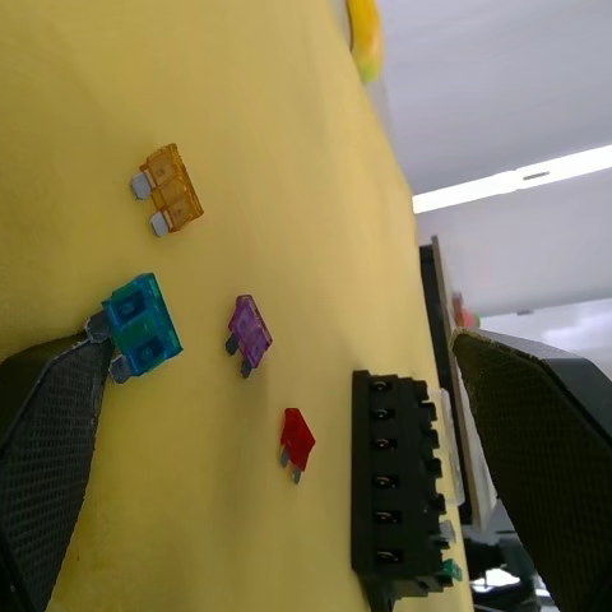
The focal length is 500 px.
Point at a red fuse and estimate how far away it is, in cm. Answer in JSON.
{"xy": [298, 440], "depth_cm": 16.7}
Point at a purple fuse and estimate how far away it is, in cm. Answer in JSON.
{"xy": [250, 337], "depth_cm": 14.8}
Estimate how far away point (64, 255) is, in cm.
9.2
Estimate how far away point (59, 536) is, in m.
0.069
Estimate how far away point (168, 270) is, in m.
0.120
